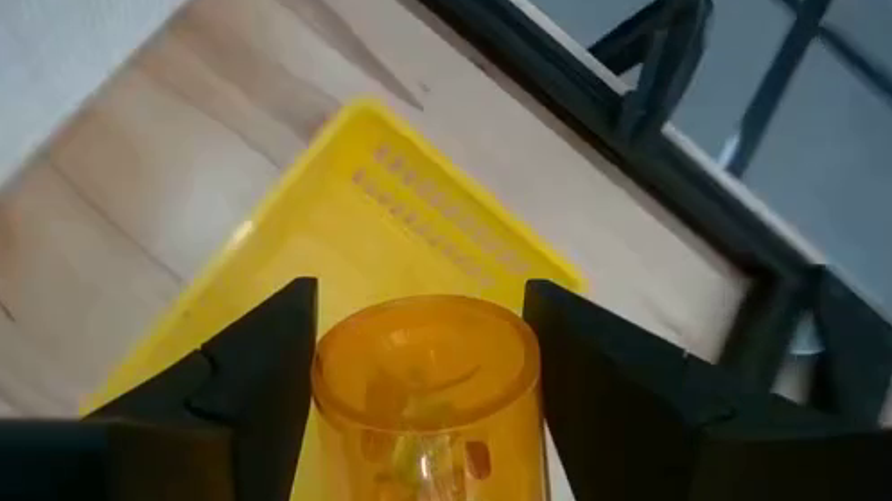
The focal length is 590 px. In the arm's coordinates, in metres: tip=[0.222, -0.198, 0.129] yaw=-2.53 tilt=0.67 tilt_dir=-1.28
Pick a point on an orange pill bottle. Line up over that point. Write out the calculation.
Orange pill bottle: at (424, 388)
Going straight down, the gripper lands at: (423, 303)
Gap right in the image ≈ -0.007 m
Gap up in the image ≈ -0.015 m
Image right, in the arm's axes = (cos(yaw), sin(yaw)) = (cos(-2.53), sin(-2.53)) = (-0.819, -0.574)
Image up, in the arm's axes = (-sin(yaw), cos(yaw)) = (0.574, -0.819)
Move = gap right × image right + gap up × image up = -0.007 × (-0.819, -0.574) + (-0.015) × (0.574, -0.819) = (-0.003, 0.016) m
New position = tip + move = (0.222, -0.198) + (-0.003, 0.016) = (0.219, -0.182) m
Distance to move = √((-0.003)² + 0.016²) = 0.016 m
Lined up before the move (within 0.02 m)? 0.016 < 0.02, so yes
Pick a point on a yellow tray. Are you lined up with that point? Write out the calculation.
Yellow tray: at (367, 218)
Going straight down, the gripper lands at: (423, 303)
Gap right in the image ≈ 0.022 m (measured in the arm's xy plane; from this camera angle, the point appears left of the landing spot)
Gap up in the image ≈ 0.051 m
Image right, in the arm's axes = (cos(yaw), sin(yaw)) = (cos(-2.53), sin(-2.53)) = (-0.819, -0.574)
Image up, in the arm's axes = (-sin(yaw), cos(yaw)) = (0.574, -0.819)
Move = gap right × image right + gap up × image up = 0.022 × (-0.819, -0.574) + 0.051 × (0.574, -0.819) = (0.011, -0.054) m
New position = tip + move = (0.222, -0.198) + (0.011, -0.054) = (0.233, -0.252) m
Distance to move = √(0.011² + (-0.054)²) = 0.055 m
Lined up (within 0.02 m)? 0.055 ≥ 0.02, so no
